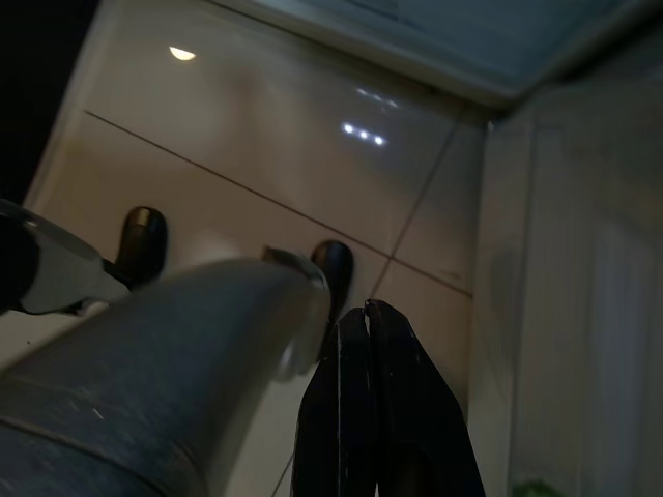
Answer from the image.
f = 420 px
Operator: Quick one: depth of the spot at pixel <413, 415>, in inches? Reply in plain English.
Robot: In camera coordinates, the spot at pixel <413, 415> has a depth of 2.7 in.
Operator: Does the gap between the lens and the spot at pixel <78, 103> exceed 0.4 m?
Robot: yes
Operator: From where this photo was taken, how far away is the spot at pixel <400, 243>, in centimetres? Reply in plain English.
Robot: Relative to the camera, the spot at pixel <400, 243> sits at a depth of 63.5 cm.
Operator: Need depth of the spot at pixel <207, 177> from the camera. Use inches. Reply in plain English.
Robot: The camera is separated from the spot at pixel <207, 177> by 25.9 in.
